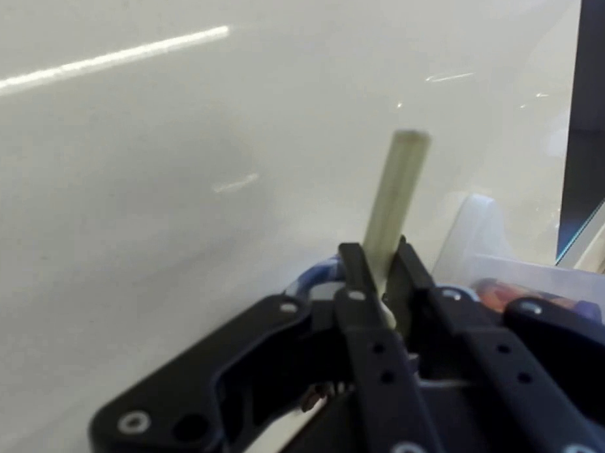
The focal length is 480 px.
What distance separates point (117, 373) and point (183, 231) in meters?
0.05

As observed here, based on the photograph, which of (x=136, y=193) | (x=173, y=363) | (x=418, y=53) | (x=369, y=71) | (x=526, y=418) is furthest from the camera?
(x=418, y=53)

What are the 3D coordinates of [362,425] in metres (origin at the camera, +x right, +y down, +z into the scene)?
(0.009, 0.031, 0.076)

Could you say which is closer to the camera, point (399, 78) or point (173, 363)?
point (173, 363)

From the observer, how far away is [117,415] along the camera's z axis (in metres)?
0.08

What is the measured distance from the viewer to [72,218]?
13.2 centimetres

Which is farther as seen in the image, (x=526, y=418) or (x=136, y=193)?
(x=136, y=193)

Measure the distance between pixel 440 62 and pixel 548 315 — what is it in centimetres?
17.6

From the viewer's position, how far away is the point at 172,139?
14.9cm

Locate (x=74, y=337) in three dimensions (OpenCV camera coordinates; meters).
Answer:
(-0.068, 0.033, 0.140)

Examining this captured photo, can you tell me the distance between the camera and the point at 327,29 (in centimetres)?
18.9

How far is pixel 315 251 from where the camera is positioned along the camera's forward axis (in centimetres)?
21.4

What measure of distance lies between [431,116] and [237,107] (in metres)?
0.13

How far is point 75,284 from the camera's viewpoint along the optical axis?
0.14 m

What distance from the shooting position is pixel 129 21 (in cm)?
13.1

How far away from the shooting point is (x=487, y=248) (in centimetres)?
31.9

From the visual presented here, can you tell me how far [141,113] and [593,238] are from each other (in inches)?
25.68

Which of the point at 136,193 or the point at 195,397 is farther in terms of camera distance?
the point at 136,193

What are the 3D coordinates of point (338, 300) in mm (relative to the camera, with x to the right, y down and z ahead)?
(9, 20, 126)

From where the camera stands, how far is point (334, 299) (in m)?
0.13

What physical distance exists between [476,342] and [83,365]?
0.11 metres

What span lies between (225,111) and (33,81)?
0.06 metres

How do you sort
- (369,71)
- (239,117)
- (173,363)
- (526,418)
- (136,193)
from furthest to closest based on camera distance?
(369,71)
(239,117)
(136,193)
(173,363)
(526,418)
